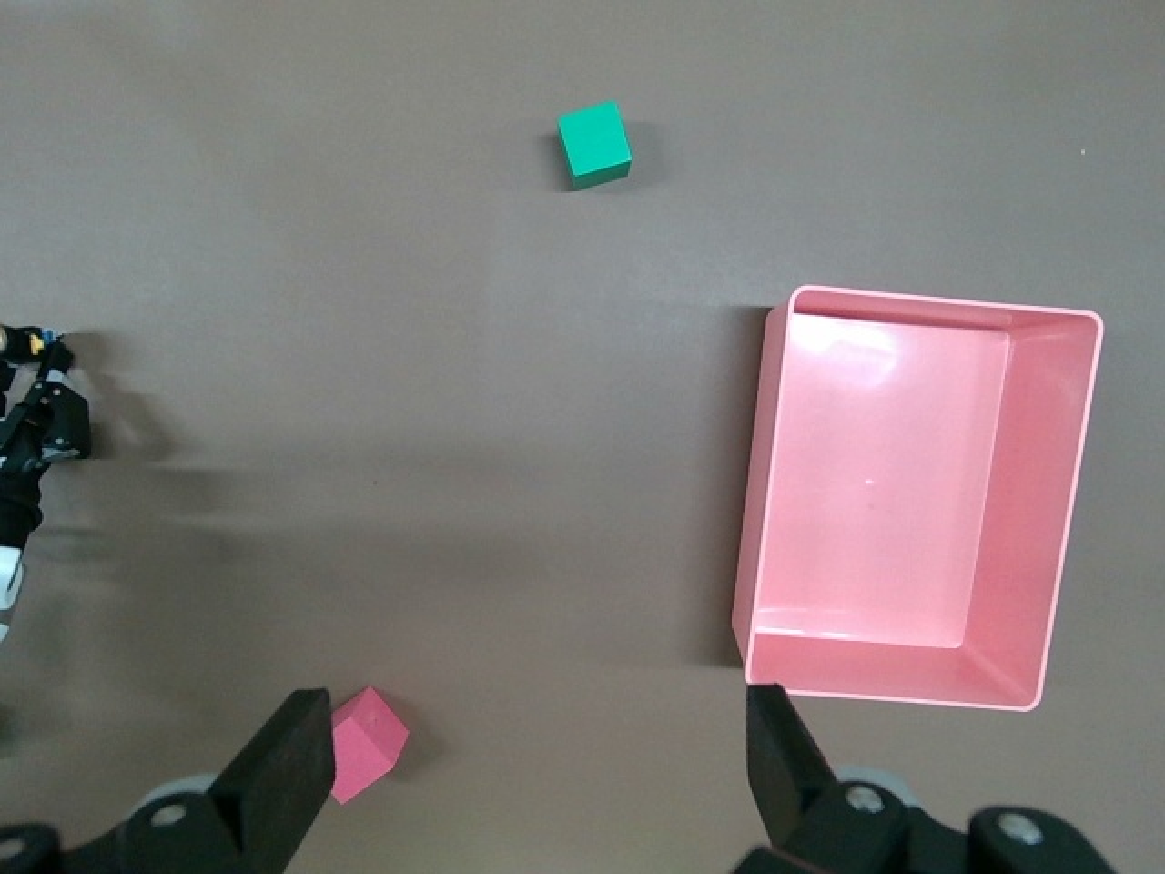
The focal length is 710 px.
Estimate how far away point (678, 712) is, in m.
0.670
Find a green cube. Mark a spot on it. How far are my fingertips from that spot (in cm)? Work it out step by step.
Where the fingertips would meet: pixel (540, 696), depth ≈ 16.4 cm
Green cube: pixel (596, 146), depth ≈ 55.7 cm
Ahead = object depth − fingertip depth = 55.7 − 16.4 = 39.3 cm
Right of the fingertips ≈ 1.8 cm
Down from the fingertips ≈ -29.2 cm
Distance = √(ahead² + right² + down²) = √(39.3² + 1.8² + (-29.2)²) = 49.0 cm
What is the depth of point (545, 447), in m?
0.638
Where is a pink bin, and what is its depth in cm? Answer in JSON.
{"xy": [920, 432], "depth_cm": 63.8}
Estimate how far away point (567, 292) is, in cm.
62.2
